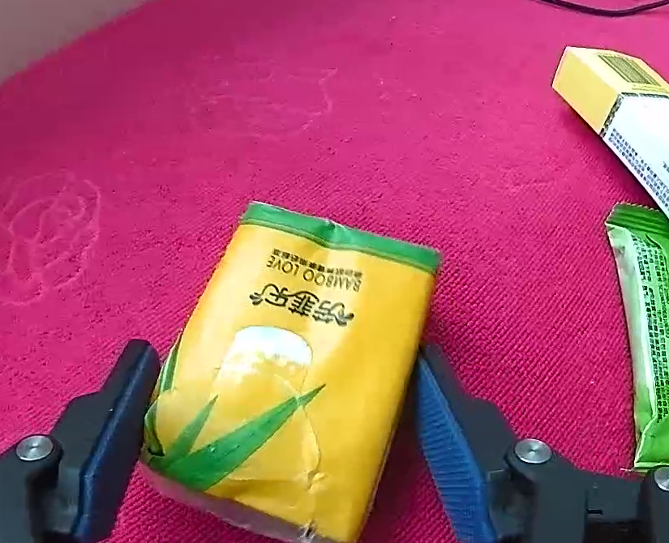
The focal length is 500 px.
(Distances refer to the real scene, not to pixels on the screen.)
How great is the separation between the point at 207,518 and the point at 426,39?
0.220m

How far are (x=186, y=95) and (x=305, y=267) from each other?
0.127 metres

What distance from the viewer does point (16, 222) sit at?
158 millimetres

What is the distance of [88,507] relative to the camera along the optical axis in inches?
2.52

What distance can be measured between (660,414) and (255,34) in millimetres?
229

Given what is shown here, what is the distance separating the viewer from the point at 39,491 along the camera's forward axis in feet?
0.206

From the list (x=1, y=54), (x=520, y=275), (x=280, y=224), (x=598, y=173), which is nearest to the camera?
(x=280, y=224)

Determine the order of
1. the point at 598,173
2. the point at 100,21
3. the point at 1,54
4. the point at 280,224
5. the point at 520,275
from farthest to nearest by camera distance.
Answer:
1. the point at 100,21
2. the point at 1,54
3. the point at 598,173
4. the point at 520,275
5. the point at 280,224

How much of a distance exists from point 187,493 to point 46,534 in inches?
1.53

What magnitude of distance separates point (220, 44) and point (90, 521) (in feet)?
0.706

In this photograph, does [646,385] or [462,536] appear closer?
[462,536]

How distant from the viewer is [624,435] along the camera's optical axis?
12.2 cm

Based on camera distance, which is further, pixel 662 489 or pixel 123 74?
pixel 123 74

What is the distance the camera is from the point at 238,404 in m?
0.093

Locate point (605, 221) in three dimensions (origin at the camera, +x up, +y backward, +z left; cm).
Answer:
(1.6, -16.3, -9.9)

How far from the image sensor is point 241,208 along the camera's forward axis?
0.163 m

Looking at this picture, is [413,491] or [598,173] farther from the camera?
[598,173]

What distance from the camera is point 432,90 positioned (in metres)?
0.200

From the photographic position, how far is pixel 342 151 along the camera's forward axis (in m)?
0.178

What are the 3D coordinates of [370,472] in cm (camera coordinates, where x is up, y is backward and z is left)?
(-3.9, -9.2, -0.8)

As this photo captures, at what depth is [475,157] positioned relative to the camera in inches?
7.00

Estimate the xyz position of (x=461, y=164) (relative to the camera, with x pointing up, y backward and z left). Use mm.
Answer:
(38, -176, -47)

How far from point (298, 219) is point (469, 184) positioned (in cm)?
8.0
